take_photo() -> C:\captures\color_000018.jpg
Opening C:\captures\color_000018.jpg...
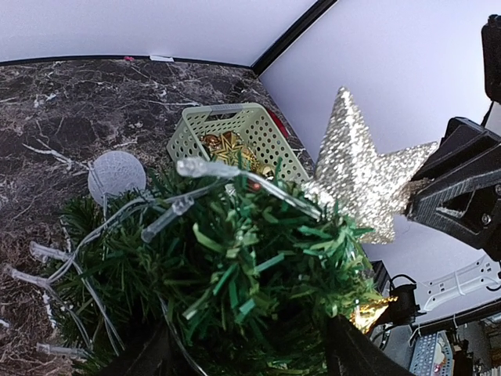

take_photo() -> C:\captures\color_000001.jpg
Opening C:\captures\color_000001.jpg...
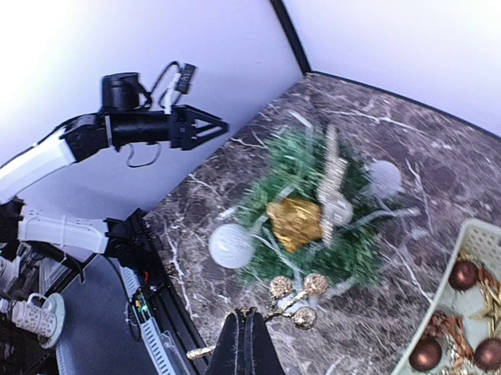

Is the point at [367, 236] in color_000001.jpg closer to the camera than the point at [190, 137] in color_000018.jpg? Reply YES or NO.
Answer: YES
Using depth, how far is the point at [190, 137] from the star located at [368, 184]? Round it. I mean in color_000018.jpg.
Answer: 31 cm
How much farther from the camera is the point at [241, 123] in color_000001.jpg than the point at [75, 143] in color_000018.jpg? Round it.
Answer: 52 cm
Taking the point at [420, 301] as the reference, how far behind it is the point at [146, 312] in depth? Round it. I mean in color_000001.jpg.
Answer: 22 cm
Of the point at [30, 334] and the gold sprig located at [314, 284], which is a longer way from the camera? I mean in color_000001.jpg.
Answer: The point at [30, 334]
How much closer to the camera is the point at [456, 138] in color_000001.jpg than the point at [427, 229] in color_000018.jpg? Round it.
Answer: 19 cm
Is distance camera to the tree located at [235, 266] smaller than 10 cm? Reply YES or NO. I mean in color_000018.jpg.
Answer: YES
